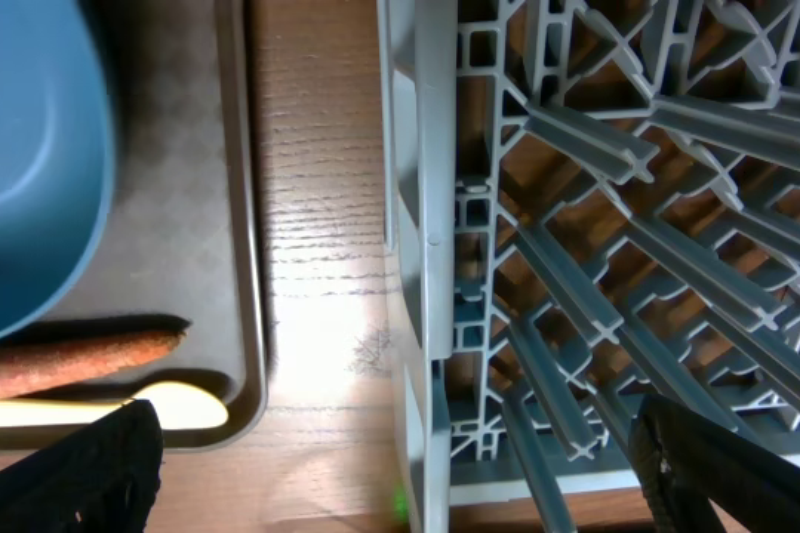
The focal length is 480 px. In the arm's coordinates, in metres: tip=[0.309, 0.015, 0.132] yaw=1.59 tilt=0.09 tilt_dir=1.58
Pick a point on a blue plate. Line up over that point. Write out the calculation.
Blue plate: at (14, 102)
Where the gripper would land: (361, 209)
Error right in the image ≈ -0.139 m
Error up in the image ≈ 0.050 m
Image right, in the arm's axes = (cos(yaw), sin(yaw)) = (cos(1.59), sin(1.59)) = (-0.019, 1.000)
Image up, in the arm's axes = (-sin(yaw), cos(yaw)) = (-1.000, -0.019)
Move = error right * image right + error up * image up = -0.139 * (-0.019, 1.000) + 0.050 * (-1.000, -0.019) = (-0.047, -0.140) m
New position = tip + move = (0.309, 0.015) + (-0.047, -0.140) = (0.262, -0.125) m
Distance to move = sqrt((-0.047)^2 + (-0.140)^2) = 0.148 m
Already lined up (within 0.02 m)? 0.148 >= 0.02, so no
